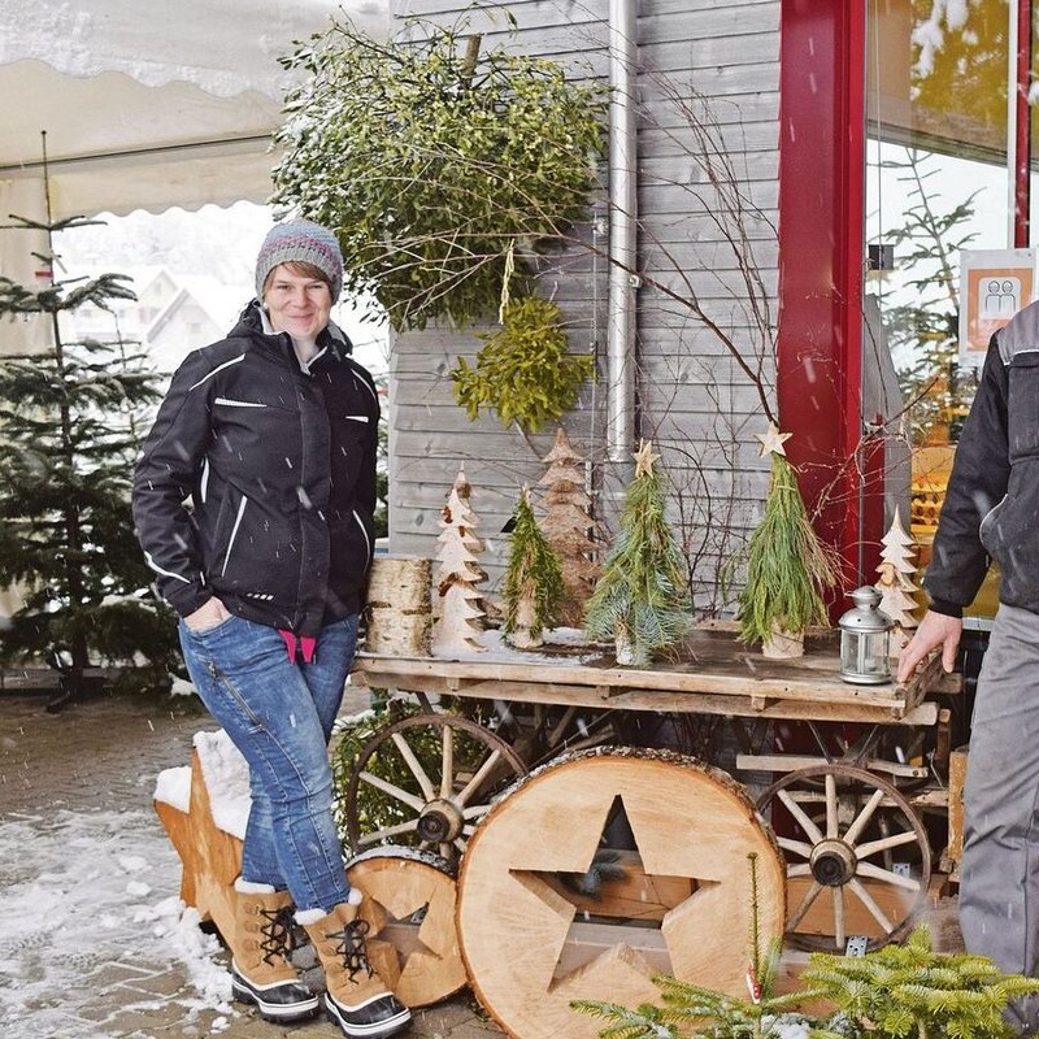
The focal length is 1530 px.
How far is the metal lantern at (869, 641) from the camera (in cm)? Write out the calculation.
Edges: (866, 585), (866, 685)
Actual size ≈ 27.5 cm
Size in pixels = 685 − 585 = 100 px
Distance = focal length × actual size / size in pixels = 1530 × 27.5 / 100 = 420.8 cm
